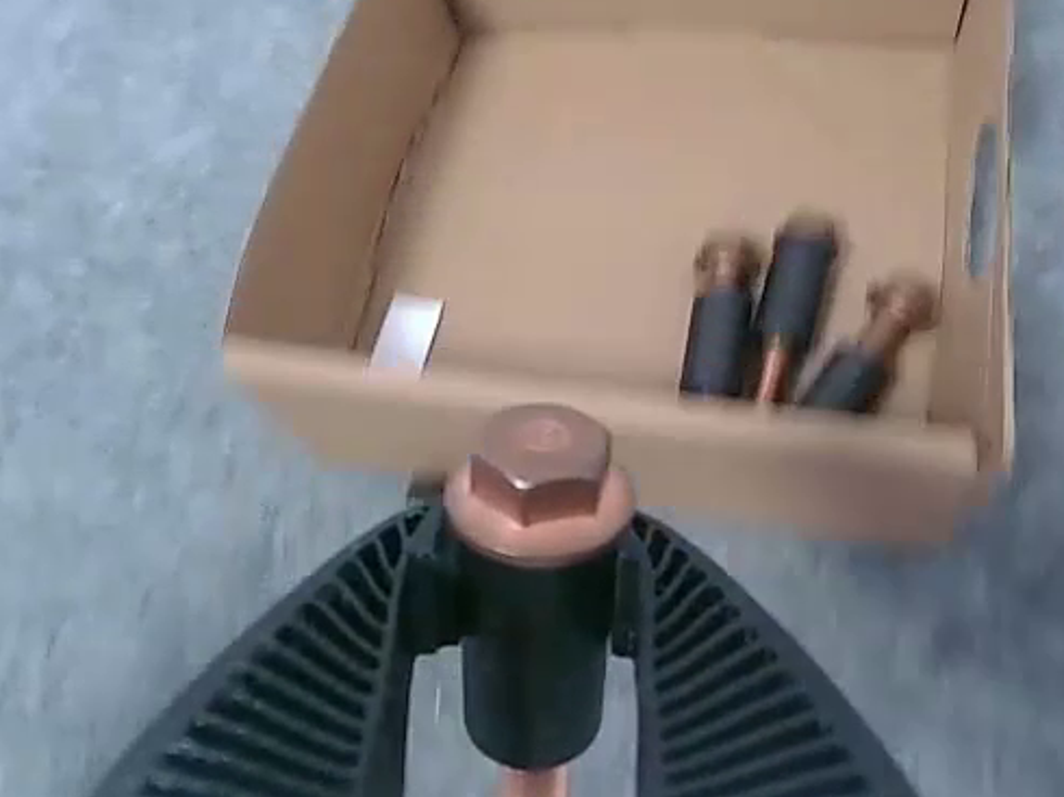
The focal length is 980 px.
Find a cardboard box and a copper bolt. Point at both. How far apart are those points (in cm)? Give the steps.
Cardboard box: at (593, 68), depth: about 36.5 cm
Copper bolt: at (902, 302), depth: about 28.7 cm
Offset in the image plane: about 12.9 cm
Depth offset = 36.5 - 28.7 = 7.8 cm
Straight-line distance = sqrt(offset in the image plane^2 + depth offset^2) = sqrt(12.9^2 + 7.8^2) = 15.1 cm
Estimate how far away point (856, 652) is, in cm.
25.9
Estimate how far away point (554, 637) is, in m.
0.116
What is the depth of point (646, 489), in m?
0.271
